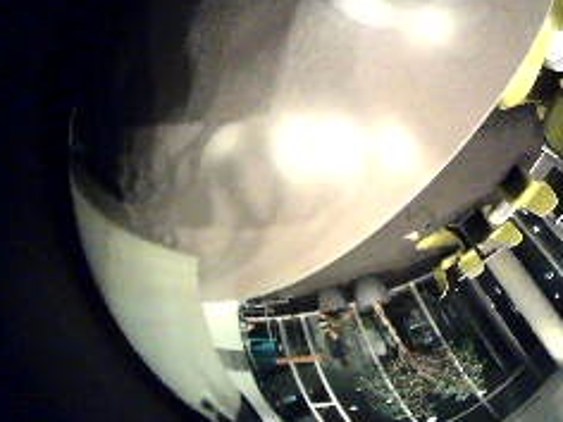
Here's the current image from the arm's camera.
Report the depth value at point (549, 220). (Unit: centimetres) 68.6 cm.
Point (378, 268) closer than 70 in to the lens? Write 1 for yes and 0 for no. 0
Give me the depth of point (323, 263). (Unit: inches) 5.4 in.
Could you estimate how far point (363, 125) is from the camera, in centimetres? 5.0 cm.
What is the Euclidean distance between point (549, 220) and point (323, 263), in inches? 149.9 in.
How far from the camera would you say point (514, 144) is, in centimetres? 63.4 cm.
